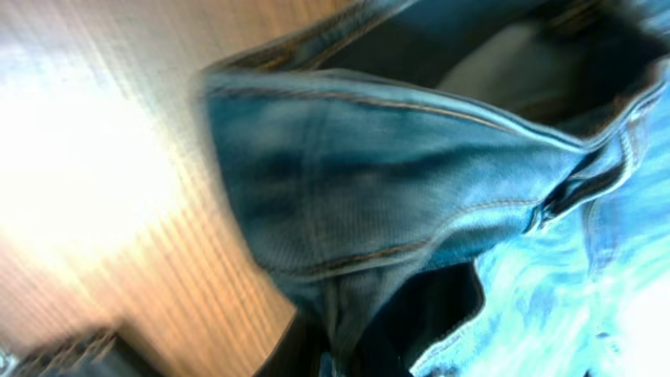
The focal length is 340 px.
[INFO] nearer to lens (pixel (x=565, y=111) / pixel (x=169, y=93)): pixel (x=169, y=93)
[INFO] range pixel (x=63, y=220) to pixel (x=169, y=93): 85 millimeters
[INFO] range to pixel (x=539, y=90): 175 millimeters
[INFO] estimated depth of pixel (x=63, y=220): 163 millimeters
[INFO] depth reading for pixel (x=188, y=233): 181 millimeters
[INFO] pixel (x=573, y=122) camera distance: 183 millimeters
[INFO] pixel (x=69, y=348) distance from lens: 202 millimeters
